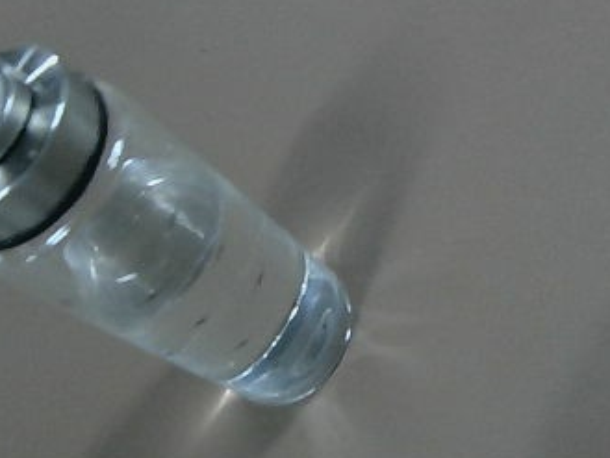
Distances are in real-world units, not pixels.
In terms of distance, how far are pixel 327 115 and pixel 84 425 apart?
169mm

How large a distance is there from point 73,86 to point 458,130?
176 mm

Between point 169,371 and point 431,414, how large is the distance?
11.7cm

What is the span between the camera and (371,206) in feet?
1.170

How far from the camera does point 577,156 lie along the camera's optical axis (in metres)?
0.324

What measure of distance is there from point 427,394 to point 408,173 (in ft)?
0.301

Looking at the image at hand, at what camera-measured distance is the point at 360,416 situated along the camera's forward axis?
325 mm

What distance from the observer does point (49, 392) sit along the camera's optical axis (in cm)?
39.5

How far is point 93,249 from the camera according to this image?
23.9 centimetres

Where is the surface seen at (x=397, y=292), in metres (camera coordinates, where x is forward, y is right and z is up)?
(0.337, 0.036, -0.025)

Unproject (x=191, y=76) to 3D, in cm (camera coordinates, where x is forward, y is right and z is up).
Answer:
(43.4, -5.7, 7.7)

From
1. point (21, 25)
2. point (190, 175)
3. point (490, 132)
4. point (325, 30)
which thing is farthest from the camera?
point (21, 25)

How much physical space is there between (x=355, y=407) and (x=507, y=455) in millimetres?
60

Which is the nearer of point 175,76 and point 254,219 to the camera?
point 254,219

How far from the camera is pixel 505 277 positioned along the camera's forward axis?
1.045 ft

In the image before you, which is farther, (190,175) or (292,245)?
(292,245)

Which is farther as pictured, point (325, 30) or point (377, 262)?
point (325, 30)

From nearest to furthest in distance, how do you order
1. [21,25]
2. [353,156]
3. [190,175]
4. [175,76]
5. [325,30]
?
[190,175], [353,156], [325,30], [175,76], [21,25]

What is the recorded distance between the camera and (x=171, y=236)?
0.251 meters

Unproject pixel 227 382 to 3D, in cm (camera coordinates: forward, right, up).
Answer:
(31.5, -2.7, -5.5)

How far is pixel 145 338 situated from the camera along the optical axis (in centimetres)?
27.2

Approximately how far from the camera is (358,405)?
327 mm

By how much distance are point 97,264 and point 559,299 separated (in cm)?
16.2
